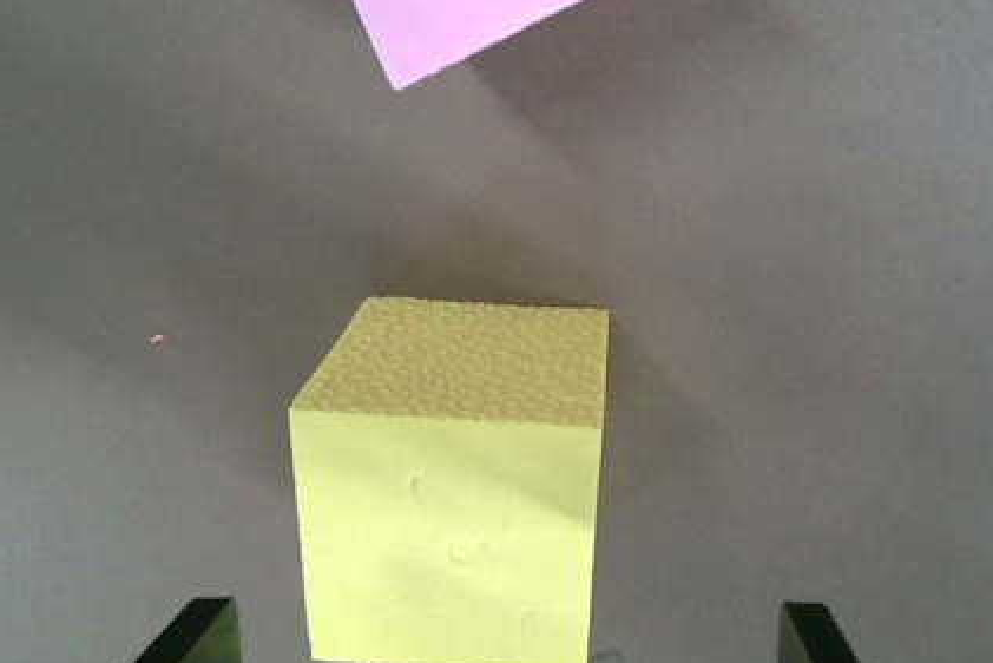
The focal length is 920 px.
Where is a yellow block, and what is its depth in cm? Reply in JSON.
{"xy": [446, 425], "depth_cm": 17.7}
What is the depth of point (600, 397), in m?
0.188
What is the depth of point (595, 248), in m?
0.222
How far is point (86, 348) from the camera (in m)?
0.240
